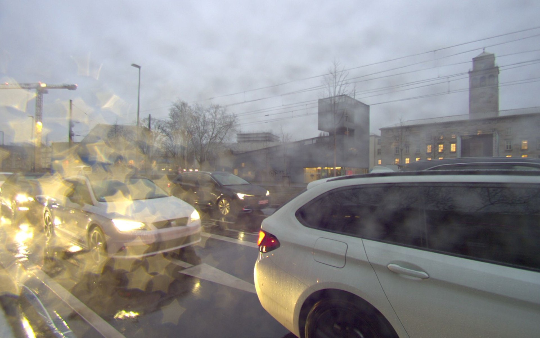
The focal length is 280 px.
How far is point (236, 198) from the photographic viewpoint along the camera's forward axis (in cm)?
890

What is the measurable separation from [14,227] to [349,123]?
41732 millimetres

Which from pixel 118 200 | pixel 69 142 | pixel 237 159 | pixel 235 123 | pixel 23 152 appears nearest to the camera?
pixel 118 200

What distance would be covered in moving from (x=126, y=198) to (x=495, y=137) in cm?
5372

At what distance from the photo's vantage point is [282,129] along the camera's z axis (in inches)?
1039

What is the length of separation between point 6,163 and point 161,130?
27.7 m

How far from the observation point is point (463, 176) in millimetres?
1694

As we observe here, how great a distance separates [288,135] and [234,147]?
178ft

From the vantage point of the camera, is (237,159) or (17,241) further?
(237,159)

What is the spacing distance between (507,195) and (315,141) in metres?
45.1

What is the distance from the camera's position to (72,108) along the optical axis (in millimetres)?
34229

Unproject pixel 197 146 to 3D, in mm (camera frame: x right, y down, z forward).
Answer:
(-16563, -5176, 67577)

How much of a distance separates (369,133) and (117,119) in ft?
131

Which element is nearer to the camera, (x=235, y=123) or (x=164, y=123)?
(x=164, y=123)

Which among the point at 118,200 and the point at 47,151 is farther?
the point at 47,151

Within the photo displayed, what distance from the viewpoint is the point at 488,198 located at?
5.28ft

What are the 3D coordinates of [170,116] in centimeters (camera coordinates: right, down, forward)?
(-2209, -1156, 6512)

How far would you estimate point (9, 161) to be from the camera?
49.6 metres

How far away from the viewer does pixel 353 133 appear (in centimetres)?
4524

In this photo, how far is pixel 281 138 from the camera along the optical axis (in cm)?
2617

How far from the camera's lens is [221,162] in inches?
2459

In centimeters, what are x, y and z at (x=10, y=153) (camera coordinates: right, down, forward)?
(-4509, -256, 4952)

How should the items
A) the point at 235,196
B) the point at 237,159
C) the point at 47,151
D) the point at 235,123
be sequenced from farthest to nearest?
the point at 235,123 → the point at 237,159 → the point at 47,151 → the point at 235,196
